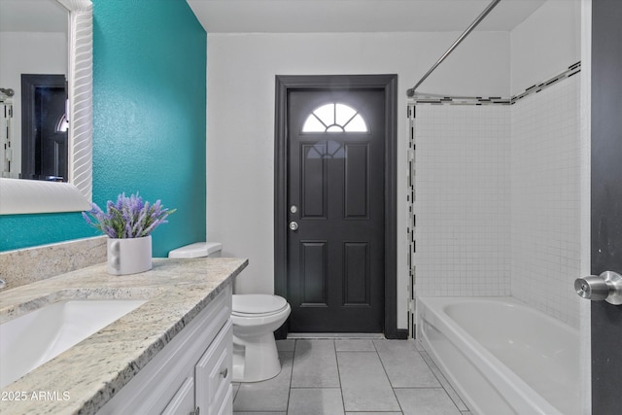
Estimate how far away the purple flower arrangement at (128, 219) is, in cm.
105.4
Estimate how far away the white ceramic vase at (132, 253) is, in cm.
100.6
